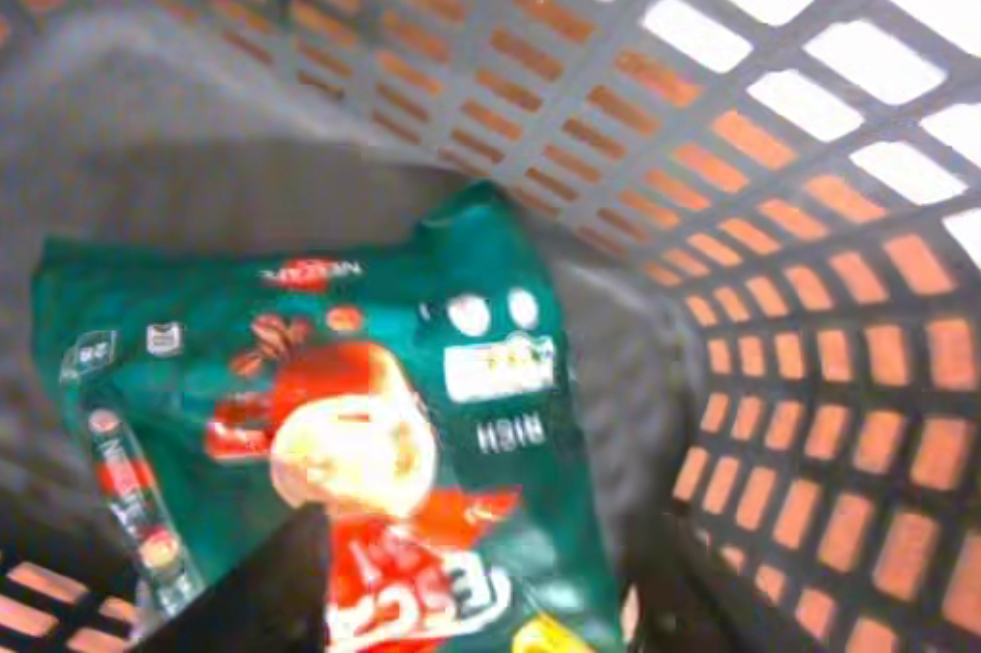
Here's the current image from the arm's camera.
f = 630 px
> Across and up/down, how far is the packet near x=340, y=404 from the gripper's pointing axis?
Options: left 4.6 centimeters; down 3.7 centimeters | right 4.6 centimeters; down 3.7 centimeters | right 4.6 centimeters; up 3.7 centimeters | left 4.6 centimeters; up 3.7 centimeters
left 4.6 centimeters; down 3.7 centimeters
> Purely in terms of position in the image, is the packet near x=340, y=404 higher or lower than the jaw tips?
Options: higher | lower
higher
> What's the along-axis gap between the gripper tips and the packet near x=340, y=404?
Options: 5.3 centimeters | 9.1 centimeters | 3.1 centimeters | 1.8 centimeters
9.1 centimeters
